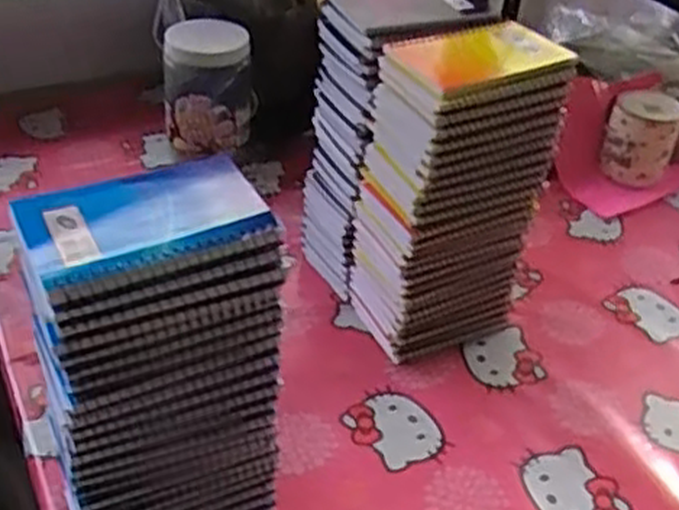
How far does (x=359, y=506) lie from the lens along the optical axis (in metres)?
0.666

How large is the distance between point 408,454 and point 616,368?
227 millimetres

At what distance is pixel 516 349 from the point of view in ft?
2.668

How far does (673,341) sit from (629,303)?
5.9 cm

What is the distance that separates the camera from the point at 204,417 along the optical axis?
52.3 centimetres

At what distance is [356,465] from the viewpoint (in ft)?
2.297

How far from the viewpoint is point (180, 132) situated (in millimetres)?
995

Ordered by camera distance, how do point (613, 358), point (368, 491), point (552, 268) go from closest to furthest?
point (368, 491)
point (613, 358)
point (552, 268)

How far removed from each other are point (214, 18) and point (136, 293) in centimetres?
65.3

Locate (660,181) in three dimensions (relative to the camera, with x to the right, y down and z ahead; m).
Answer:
(0.391, -0.089, 1.053)

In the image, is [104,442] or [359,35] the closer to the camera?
[104,442]

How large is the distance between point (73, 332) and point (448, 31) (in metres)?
0.429

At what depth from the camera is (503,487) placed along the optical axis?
692 millimetres

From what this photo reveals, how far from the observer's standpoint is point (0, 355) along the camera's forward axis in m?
0.763

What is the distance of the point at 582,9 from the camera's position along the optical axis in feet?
5.373

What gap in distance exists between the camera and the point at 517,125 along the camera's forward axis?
674 millimetres

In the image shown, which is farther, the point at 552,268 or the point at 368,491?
the point at 552,268

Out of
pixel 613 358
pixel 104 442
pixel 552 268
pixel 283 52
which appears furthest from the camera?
pixel 283 52

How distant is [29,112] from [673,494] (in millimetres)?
828

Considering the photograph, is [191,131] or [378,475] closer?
[378,475]

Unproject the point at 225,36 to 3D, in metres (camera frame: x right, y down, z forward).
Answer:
(-0.128, -0.244, 0.951)

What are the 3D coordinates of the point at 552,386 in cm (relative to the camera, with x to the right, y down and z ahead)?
(19.3, 11.9, 78.4)

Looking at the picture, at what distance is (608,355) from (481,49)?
31.4 cm
